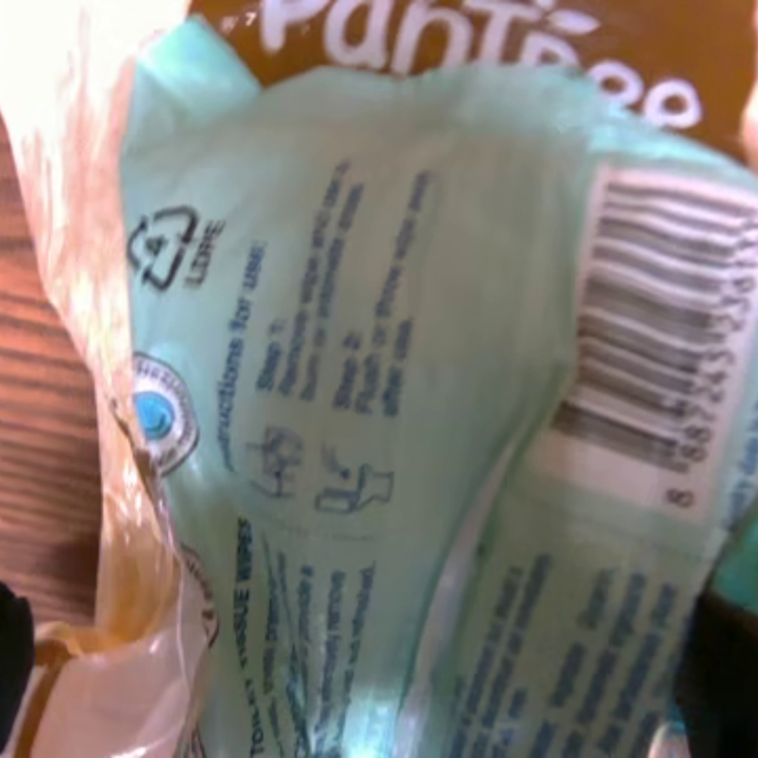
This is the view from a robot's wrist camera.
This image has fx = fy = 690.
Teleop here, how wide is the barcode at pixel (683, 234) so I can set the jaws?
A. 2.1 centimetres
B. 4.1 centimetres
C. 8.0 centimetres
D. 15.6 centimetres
A.

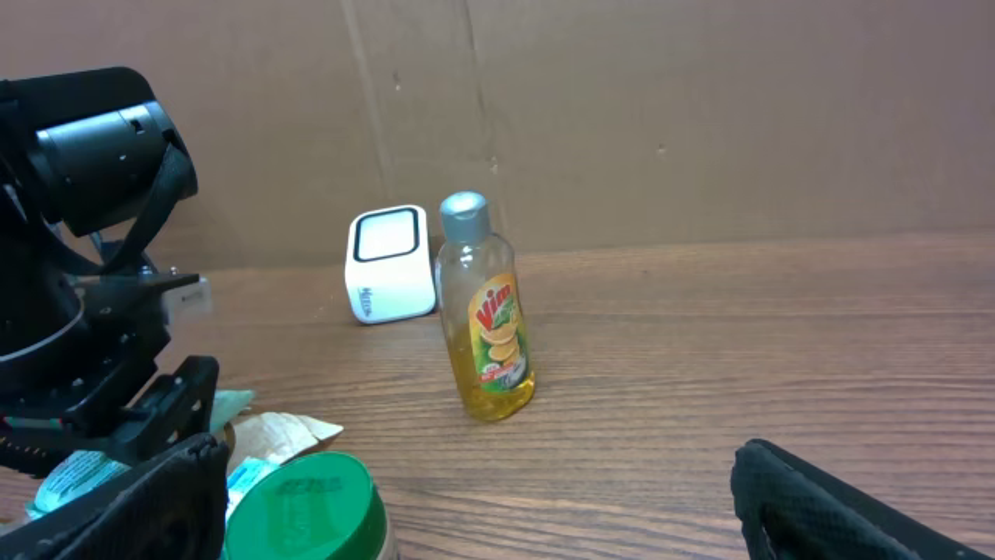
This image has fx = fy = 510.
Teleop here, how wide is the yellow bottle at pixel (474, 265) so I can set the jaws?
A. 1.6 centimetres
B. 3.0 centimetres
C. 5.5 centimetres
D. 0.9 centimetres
C.

